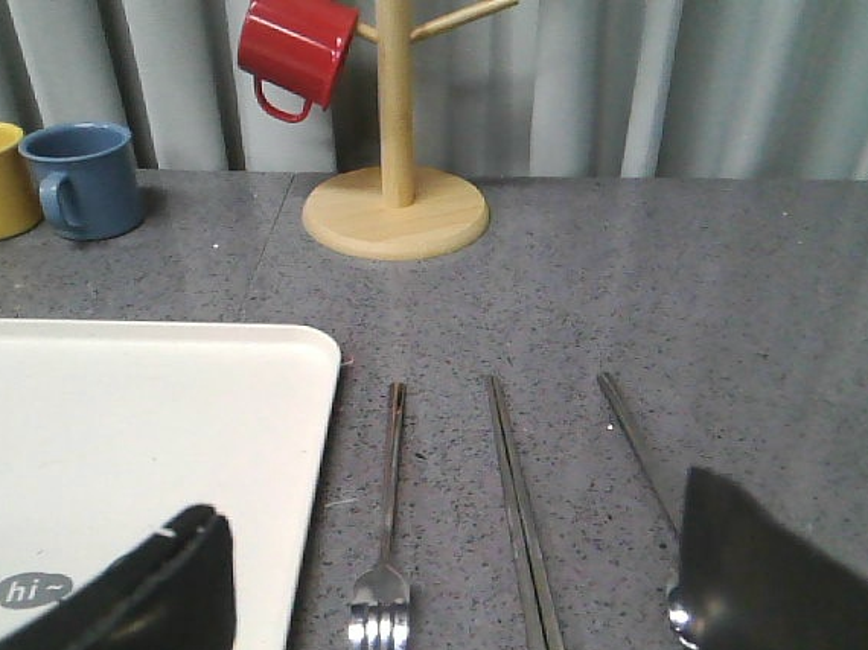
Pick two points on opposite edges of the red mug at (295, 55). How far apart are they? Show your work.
Physical span ≈ 6.9 cm
Opposite edges: (241, 38), (339, 70)
Apparent span = √((339 − 241)² + (70 − 38)²) = 103 px
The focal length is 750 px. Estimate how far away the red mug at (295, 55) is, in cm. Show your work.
Depth = focal length × physical span / apparent span = 750 × 6.9 / 103 = 50.2 cm
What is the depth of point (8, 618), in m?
0.308
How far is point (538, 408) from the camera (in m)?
0.420
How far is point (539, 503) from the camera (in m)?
0.365
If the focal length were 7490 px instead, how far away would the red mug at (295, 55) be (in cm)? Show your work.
Depth = focal length × physical span / apparent span = 7490 × 6.9 / 103 = 501.8 cm
